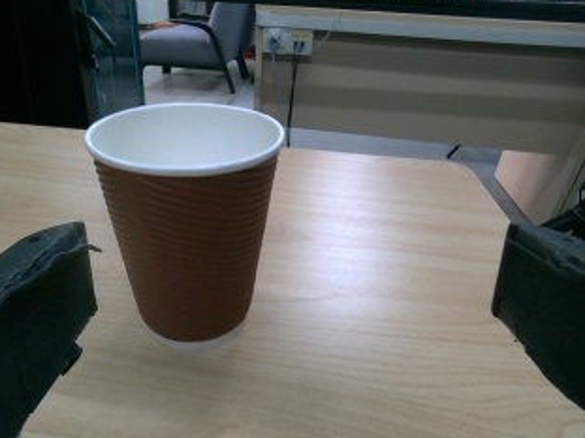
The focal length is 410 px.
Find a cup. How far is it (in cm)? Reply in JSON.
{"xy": [185, 220], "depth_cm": 16.3}
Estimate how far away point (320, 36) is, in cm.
138.0
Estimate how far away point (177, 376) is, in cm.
20.0
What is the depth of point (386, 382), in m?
0.20
